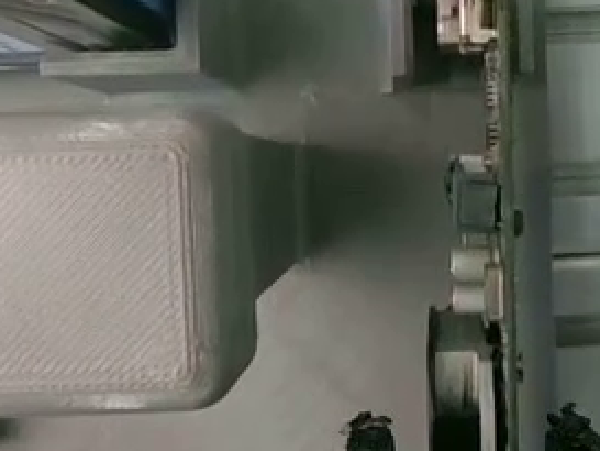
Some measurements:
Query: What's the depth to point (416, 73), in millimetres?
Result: Depth: 198 millimetres.
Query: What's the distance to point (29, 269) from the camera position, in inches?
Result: 3.3 inches, roughly.
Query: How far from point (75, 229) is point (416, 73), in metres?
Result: Somewhere around 0.129 metres.
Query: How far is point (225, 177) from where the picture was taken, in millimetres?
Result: Close to 85 millimetres.
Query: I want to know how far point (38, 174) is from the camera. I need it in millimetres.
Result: 83 millimetres.
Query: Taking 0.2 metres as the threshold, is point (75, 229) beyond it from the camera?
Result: No.
